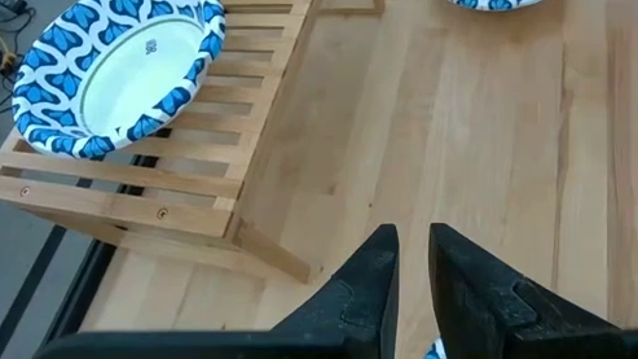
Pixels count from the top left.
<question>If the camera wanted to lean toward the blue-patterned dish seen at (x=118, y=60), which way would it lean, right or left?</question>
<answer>Left.</answer>
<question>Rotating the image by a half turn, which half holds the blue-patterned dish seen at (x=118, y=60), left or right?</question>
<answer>Right.</answer>
